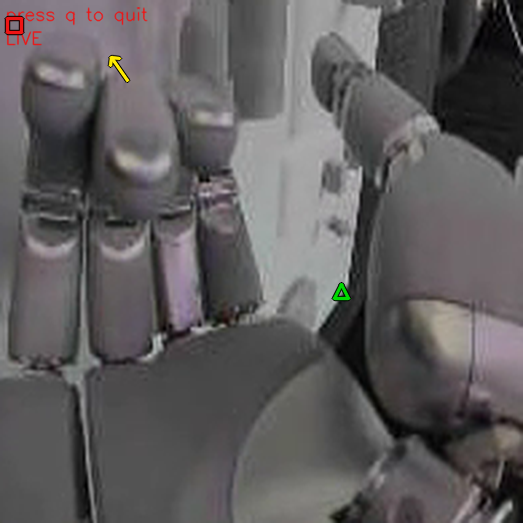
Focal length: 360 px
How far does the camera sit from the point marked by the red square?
I'd say 8.7 cm.
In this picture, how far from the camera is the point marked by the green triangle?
About 46.8 cm.
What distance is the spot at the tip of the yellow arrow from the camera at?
Around 11.9 cm.
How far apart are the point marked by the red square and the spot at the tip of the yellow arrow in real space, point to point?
I get 3.9 cm.
